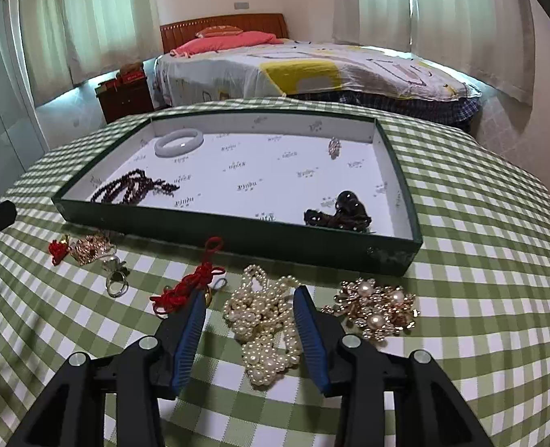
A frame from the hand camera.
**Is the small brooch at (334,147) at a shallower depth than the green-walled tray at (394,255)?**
No

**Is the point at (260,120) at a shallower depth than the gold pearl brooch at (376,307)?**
No

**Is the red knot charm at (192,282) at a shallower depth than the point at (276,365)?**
No

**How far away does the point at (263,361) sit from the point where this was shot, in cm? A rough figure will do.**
Roughly 11 centimeters.

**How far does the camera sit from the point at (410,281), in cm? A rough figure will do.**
Approximately 15 centimeters.

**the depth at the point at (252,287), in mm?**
Roughly 150 millimeters.

